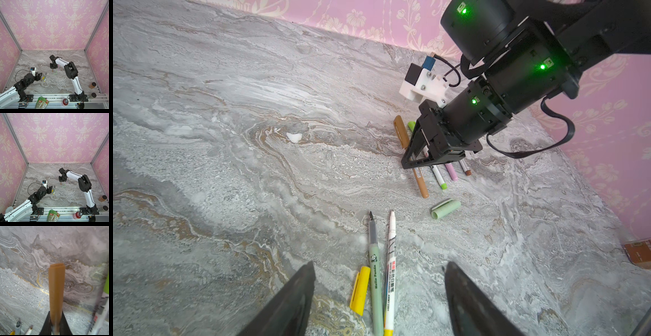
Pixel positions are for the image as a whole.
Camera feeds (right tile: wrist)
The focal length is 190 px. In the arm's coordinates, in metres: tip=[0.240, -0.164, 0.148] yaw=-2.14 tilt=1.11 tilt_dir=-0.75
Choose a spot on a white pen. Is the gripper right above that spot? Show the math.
White pen: at (391, 261)
Spot straight below the gripper: (333, 292)
Error right in the image: about 0.064 m
Error up in the image: about 0.029 m
Image right, in the arm's axes = (cos(yaw), sin(yaw)) = (cos(-2.14), sin(-2.14)) = (-0.539, -0.842)
Image up, in the arm's axes = (-sin(yaw), cos(yaw)) = (0.842, -0.539)
Move = error right * image right + error up * image up = 0.064 * (-0.539, -0.842) + 0.029 * (0.842, -0.539) = (-0.010, -0.070) m
Target = tip + move = (0.240, -0.164) + (-0.010, -0.070) = (0.230, -0.234) m
Length of the move = sqrt((-0.010)^2 + (-0.070)^2) = 0.071 m
Lined up (within 0.02 m)? 0.071 >= 0.02, so no
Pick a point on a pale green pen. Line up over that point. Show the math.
Pale green pen: at (375, 277)
Spot straight below the gripper: (333, 292)
Error right in the image: about 0.043 m
Error up in the image: about 0.013 m
Image right, in the arm's axes = (cos(yaw), sin(yaw)) = (cos(-2.14), sin(-2.14)) = (-0.539, -0.842)
Image up, in the arm's axes = (-sin(yaw), cos(yaw)) = (0.842, -0.539)
Move = error right * image right + error up * image up = 0.043 * (-0.539, -0.842) + 0.013 * (0.842, -0.539) = (-0.012, -0.043) m
Target = tip + move = (0.240, -0.164) + (-0.012, -0.043) = (0.228, -0.207) m
Length of the move = sqrt((-0.012)^2 + (-0.043)^2) = 0.045 m
Lined up to begin with (within 0.02 m)? 0.045 >= 0.02, so no
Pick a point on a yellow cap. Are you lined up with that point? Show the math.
Yellow cap: at (359, 290)
Spot straight below the gripper: (333, 292)
Error right in the image: about 0.026 m
Error up in the image: about 0.000 m
Image right, in the arm's axes = (cos(yaw), sin(yaw)) = (cos(-2.14), sin(-2.14)) = (-0.539, -0.842)
Image up, in the arm's axes = (-sin(yaw), cos(yaw)) = (0.842, -0.539)
Move = error right * image right + error up * image up = 0.026 * (-0.539, -0.842) + 0.000 * (0.842, -0.539) = (-0.014, -0.022) m
Target = tip + move = (0.240, -0.164) + (-0.014, -0.022) = (0.226, -0.186) m
Length of the move = sqrt((-0.014)^2 + (-0.022)^2) = 0.026 m
Lined up (within 0.02 m)? 0.026 >= 0.02, so no
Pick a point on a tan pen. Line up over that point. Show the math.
Tan pen: at (419, 179)
Spot straight below the gripper: (333, 292)
Error right in the image: about 0.115 m
Error up in the image: about 0.143 m
Image right, in the arm's axes = (cos(yaw), sin(yaw)) = (cos(-2.14), sin(-2.14)) = (-0.539, -0.842)
Image up, in the arm's axes = (-sin(yaw), cos(yaw)) = (0.842, -0.539)
Move = error right * image right + error up * image up = 0.115 * (-0.539, -0.842) + 0.143 * (0.842, -0.539) = (0.058, -0.174) m
Target = tip + move = (0.240, -0.164) + (0.058, -0.174) = (0.298, -0.338) m
Length of the move = sqrt(0.058^2 + (-0.174)^2) = 0.183 m
Lined up to begin with (within 0.02 m)? 0.183 >= 0.02, so no
